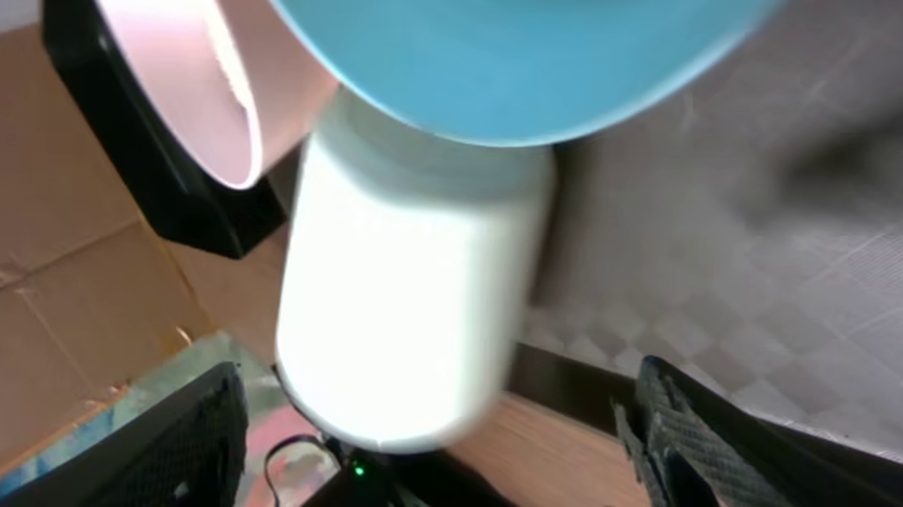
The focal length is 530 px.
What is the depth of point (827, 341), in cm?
11.0
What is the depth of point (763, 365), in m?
0.125
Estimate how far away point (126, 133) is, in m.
0.460
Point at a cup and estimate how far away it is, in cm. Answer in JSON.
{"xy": [404, 289], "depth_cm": 13.0}
